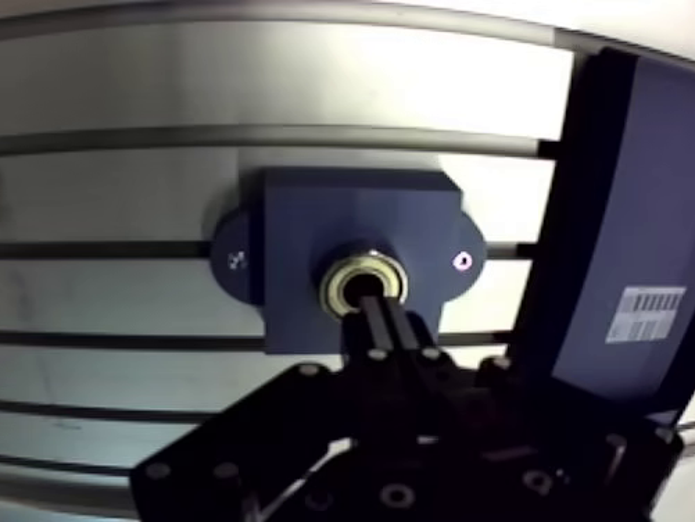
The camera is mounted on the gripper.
### what is distance of point (250,260) to the camera
Roughly is fine. Reply in plain English.
I'd say 21 cm.

### Find the distance between point (310,29) and the camera. Roughly is fine. Reply in plain English.
Close to 18 cm.

### Which is farther out, point (662,333) or point (117,82)? Reply in plain English.
Point (662,333) is deeper.

### How much distance separates the camera from point (644,125)? Roughly is fine. Reply in plain English.
Estimated at 22 cm.

### Depth estimate for point (154,339), please. Roughly is fine. Reply in plain English.
About 24 cm.

### Q: distance between point (644,125) and point (310,29)? Roughly is fine. Reply in plain English.
Just about 16 cm.

### For this image, determine the depth of point (333,343). Roughly is fine. Reply in plain English.
Depth: 22 cm.

